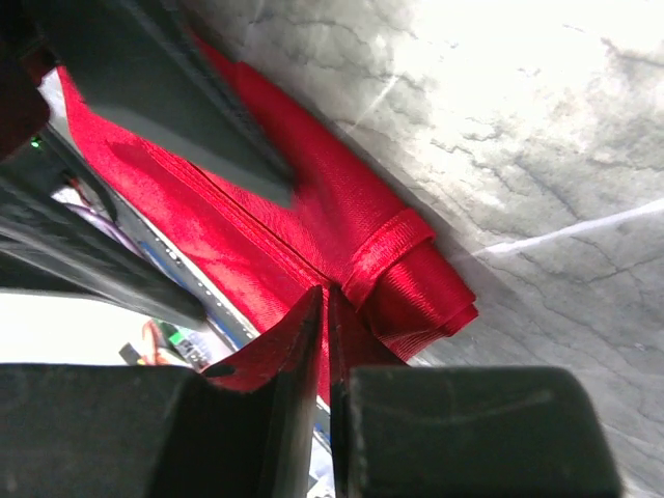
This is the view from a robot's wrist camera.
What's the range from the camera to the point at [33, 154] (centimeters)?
42.3
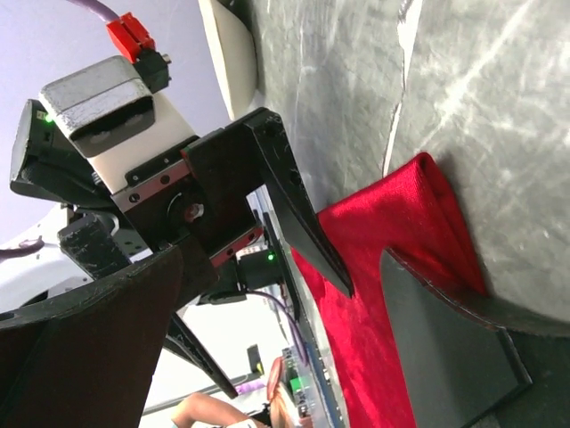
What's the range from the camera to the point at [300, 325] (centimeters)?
55.4
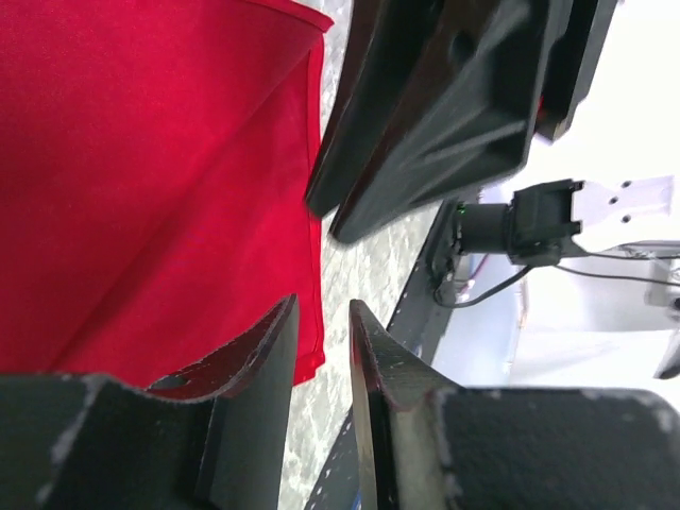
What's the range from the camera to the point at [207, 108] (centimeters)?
20.6
